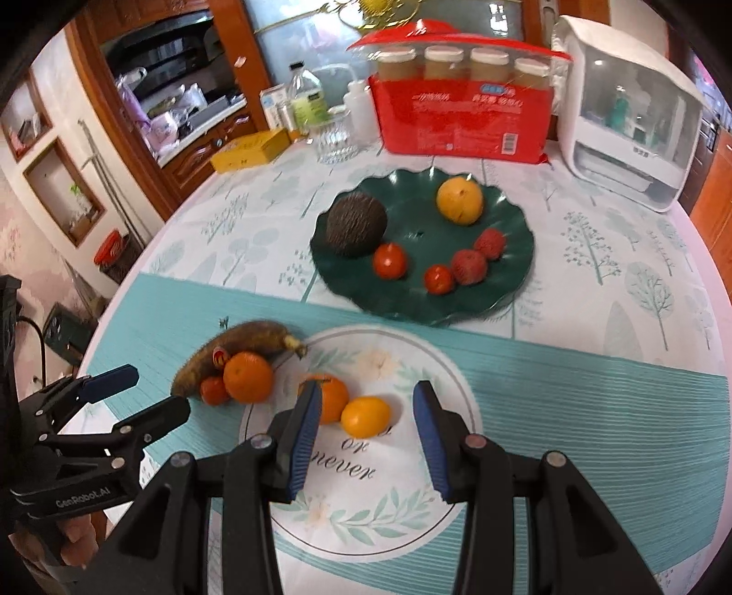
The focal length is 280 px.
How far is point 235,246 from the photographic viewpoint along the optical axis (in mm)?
367

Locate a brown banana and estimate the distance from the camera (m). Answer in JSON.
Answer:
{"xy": [232, 349], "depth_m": 0.235}

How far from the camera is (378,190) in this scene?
0.343 meters

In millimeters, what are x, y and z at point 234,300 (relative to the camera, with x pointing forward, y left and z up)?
(308, 159, 17)

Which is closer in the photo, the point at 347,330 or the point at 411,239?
the point at 347,330

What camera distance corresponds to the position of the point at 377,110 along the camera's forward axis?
1.198 feet

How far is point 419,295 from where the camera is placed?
0.851ft

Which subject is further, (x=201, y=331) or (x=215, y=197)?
(x=215, y=197)

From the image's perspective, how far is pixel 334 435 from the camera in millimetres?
209

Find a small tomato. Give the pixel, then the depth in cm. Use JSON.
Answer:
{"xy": [214, 390], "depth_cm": 22.5}

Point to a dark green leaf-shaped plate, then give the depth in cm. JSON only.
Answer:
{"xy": [412, 238], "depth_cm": 29.9}

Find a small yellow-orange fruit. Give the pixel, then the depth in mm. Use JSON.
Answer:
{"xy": [365, 415], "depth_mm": 188}

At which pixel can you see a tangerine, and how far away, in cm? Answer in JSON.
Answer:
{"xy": [333, 398], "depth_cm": 19.7}

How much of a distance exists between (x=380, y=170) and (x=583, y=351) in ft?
1.249

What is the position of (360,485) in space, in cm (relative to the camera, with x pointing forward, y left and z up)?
(18.4, 0.5, -13.0)

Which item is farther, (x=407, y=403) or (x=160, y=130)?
(x=160, y=130)

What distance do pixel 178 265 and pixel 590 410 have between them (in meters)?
0.570

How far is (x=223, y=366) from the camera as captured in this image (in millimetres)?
236

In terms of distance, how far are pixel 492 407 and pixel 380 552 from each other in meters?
0.144

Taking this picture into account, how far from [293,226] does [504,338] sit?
297 mm

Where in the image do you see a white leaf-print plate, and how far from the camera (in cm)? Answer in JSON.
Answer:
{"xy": [366, 504], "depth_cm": 17.5}

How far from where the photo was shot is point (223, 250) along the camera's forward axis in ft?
1.215

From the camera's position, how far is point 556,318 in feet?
0.738
